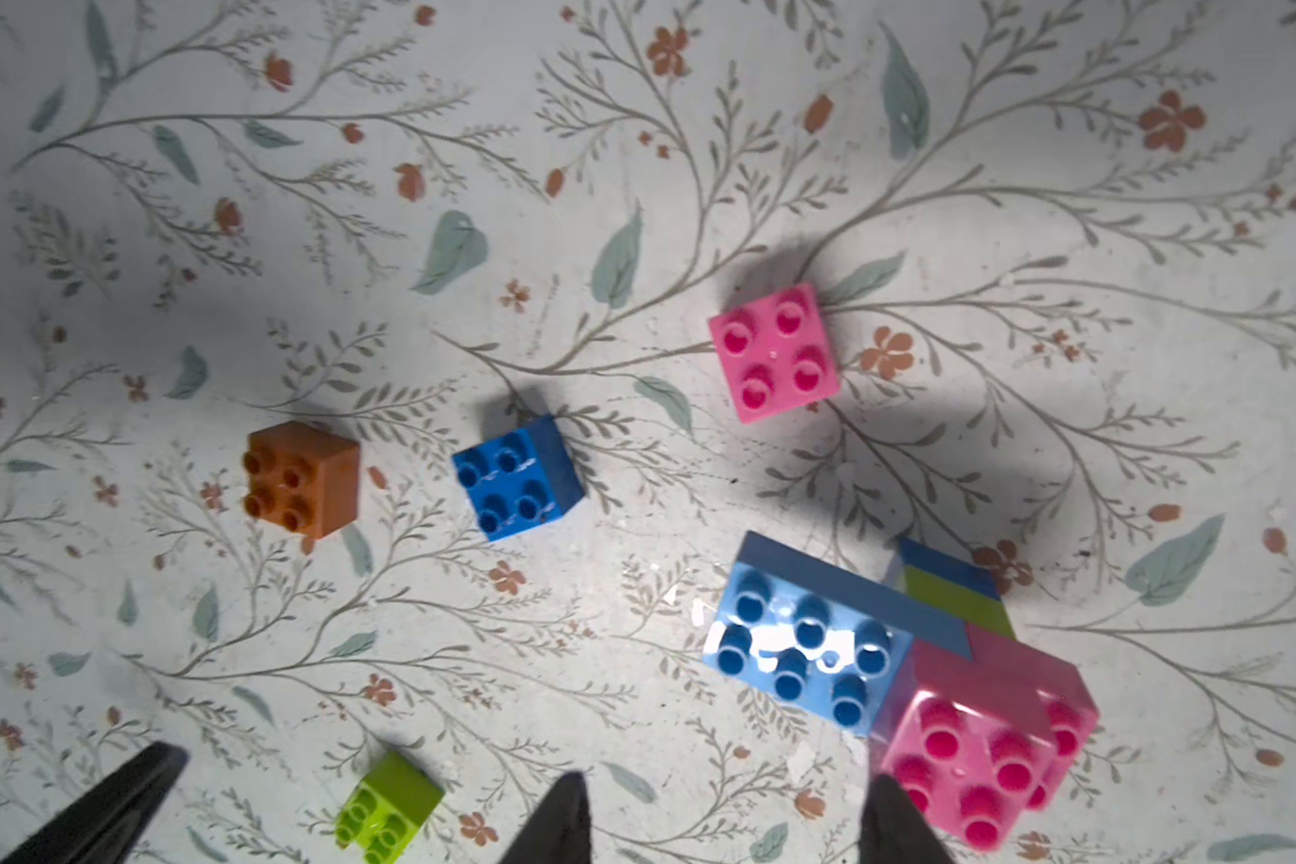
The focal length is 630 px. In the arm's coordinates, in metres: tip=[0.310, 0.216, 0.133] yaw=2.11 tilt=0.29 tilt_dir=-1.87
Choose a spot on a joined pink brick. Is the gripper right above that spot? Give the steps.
Joined pink brick: at (980, 753)
Where the gripper would land: (791, 591)
Error right in the picture ≈ 0.045 m
Error up in the picture ≈ -0.024 m
Picture right, in the arm's axes = (cos(yaw), sin(yaw)) = (cos(2.11), sin(2.11)) = (-0.513, 0.858)
Picture up, in the arm's axes = (-sin(yaw), cos(yaw)) = (-0.858, -0.513)
Move = error right × picture right + error up × picture up = 0.045 × (-0.513, 0.858) + (-0.024) × (-0.858, -0.513) = (-0.002, 0.051) m
Target = tip + move = (0.310, 0.216) + (-0.002, 0.051) = (0.308, 0.267) m
Distance to move = √((-0.002)² + 0.051²) = 0.051 m
Lined up (within 0.02 m)? 0.051 ≥ 0.02, so no
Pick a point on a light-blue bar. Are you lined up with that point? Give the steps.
Light-blue bar: at (799, 649)
Where the gripper would land: (791, 591)
Error right in the picture ≈ 0.003 m
Error up in the picture ≈ -0.015 m
Picture right, in the arm's axes = (cos(yaw), sin(yaw)) = (cos(2.11), sin(2.11)) = (-0.513, 0.858)
Picture up, in the arm's axes = (-sin(yaw), cos(yaw)) = (-0.858, -0.513)
Move = error right × picture right + error up × picture up = 0.003 × (-0.513, 0.858) + (-0.015) × (-0.858, -0.513) = (0.011, 0.010) m
Target = tip + move = (0.310, 0.216) + (0.011, 0.010) = (0.321, 0.226) m
Distance to move = √(0.011² + 0.010²) = 0.015 m
Lined up (within 0.02 m)? 0.015 < 0.02, so yes
